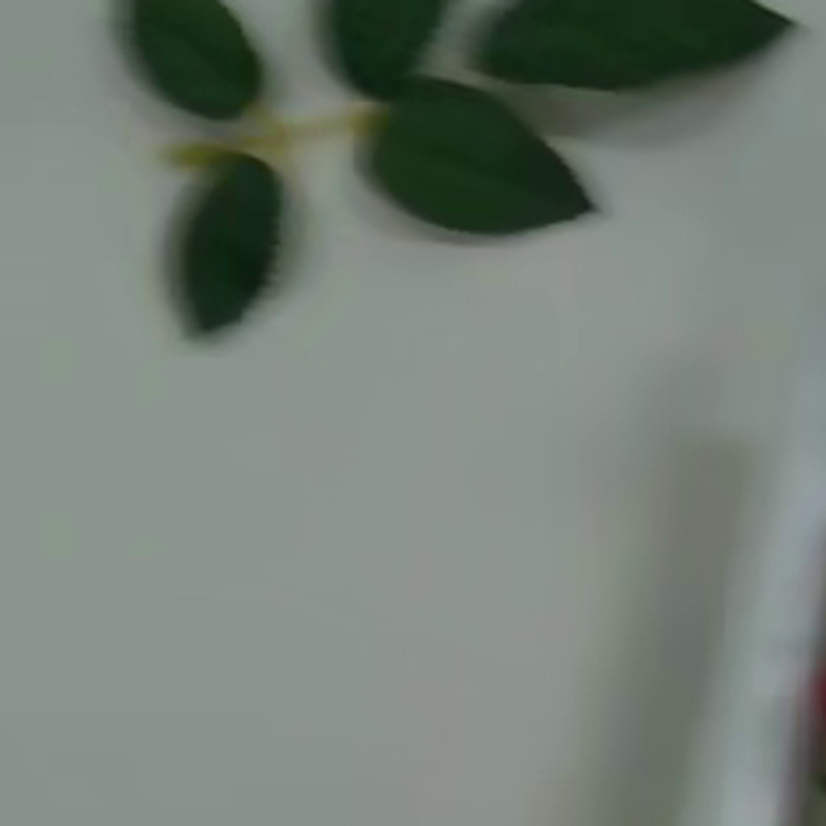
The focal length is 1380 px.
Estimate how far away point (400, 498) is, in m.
0.331
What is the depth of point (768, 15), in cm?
32.3
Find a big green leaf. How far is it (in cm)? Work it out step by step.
Position in the image: (586, 26)
Edge pixels: (484, 22), (789, 22)
Size in the image = 789 - 484 = 305 px
Physical size ≈ 7.1 cm
Depth = focal length · physical size / size in the image = 1380 · 7.1 / 305 = 32.1 cm
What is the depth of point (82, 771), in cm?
33.8
